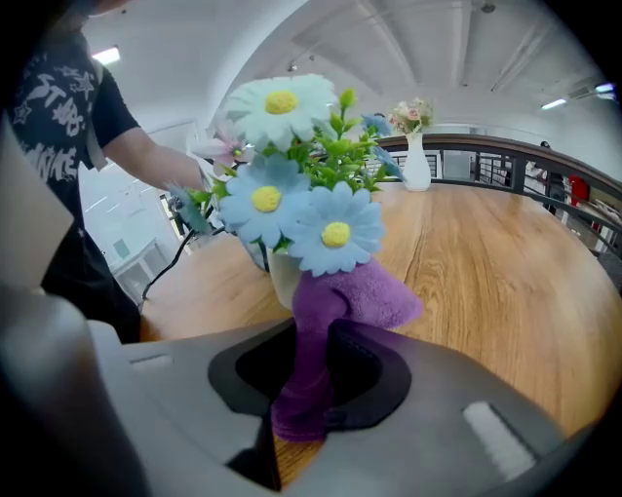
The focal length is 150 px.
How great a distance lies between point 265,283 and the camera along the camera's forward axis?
20.7 cm

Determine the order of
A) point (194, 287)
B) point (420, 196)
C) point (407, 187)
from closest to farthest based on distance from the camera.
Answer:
point (194, 287) < point (420, 196) < point (407, 187)

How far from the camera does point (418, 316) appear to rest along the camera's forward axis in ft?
0.370

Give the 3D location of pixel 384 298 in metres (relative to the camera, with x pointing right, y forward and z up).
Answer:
(0.053, 0.096, -0.036)

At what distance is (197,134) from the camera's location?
176.0 cm

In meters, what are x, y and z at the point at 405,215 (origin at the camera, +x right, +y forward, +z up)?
(0.212, 0.294, 0.073)

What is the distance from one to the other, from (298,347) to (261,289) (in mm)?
121

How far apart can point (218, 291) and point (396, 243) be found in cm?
29.7

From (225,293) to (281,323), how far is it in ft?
0.529

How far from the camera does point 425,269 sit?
156mm

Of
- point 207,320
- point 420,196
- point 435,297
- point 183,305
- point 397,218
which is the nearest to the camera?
point 435,297

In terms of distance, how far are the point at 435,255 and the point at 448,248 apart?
33 mm

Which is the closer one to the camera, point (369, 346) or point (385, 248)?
point (369, 346)

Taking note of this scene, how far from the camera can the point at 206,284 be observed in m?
0.237

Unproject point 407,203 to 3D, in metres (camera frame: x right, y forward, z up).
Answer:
(0.269, 0.359, 0.127)

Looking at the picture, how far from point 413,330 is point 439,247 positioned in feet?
0.495

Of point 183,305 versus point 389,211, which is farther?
point 389,211

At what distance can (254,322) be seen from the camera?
0.151 meters

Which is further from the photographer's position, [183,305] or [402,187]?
[402,187]

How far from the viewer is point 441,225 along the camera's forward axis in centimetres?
22.8

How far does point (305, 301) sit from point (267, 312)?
0.088 m

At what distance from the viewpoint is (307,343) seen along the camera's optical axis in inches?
3.56

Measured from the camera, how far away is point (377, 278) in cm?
9.8
